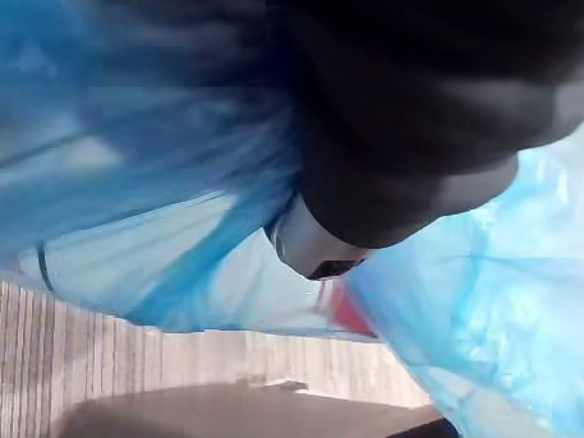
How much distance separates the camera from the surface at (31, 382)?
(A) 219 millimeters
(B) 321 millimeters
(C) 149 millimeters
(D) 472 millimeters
(D) 472 millimeters
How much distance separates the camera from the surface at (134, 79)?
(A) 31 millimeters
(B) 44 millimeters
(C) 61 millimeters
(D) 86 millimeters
(D) 86 millimeters
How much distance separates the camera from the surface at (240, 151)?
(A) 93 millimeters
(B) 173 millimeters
(A) 93 millimeters
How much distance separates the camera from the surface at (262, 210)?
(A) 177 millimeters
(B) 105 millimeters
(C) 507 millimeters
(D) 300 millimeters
(B) 105 millimeters
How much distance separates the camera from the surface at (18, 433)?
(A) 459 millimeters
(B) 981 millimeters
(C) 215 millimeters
(A) 459 millimeters
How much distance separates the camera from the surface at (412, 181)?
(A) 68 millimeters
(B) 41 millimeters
(A) 68 millimeters
